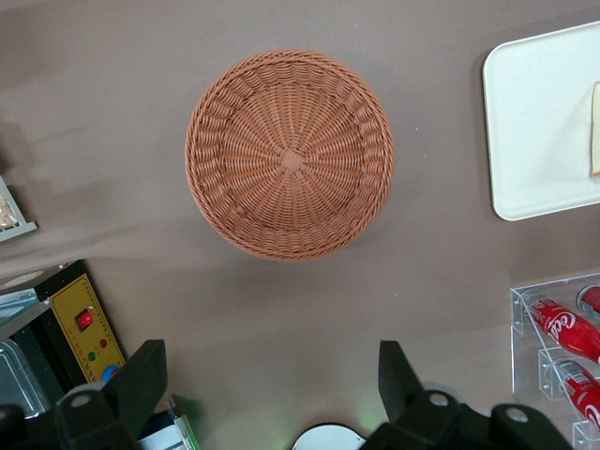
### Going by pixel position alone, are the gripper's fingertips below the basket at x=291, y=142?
yes

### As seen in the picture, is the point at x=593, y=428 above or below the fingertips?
below

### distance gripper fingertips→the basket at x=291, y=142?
approx. 420 millimetres

